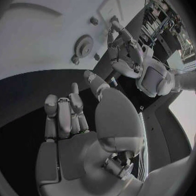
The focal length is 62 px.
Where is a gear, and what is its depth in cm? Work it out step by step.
Location: (83, 45)
Edges: (78, 56), (89, 35)
Size in pixels = √((89 − 78)² + (56 − 35)²) = 24 px
Physical size ≈ 5.6 cm
Depth = focal length × physical size / size in pixels = 62 × 5.6 / 24 = 14.5 cm
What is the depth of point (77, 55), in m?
0.160
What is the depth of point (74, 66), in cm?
20.5
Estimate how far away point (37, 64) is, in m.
0.104
